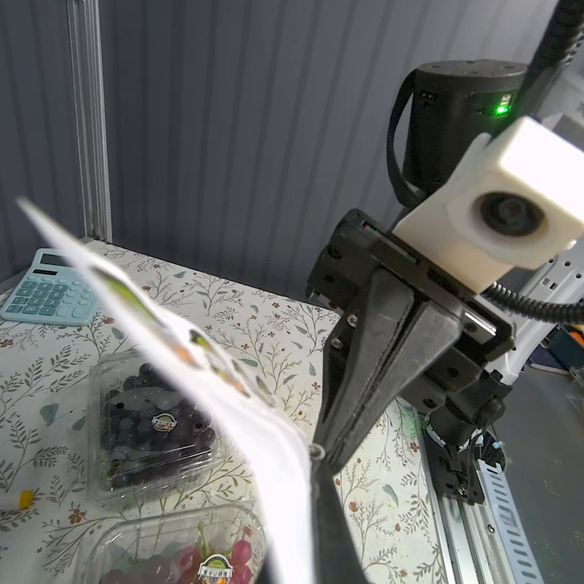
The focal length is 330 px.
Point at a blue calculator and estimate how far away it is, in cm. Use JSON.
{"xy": [53, 299], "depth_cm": 52.5}
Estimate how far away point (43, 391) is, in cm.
42.0
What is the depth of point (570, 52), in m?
0.09
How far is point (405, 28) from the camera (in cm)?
54.5
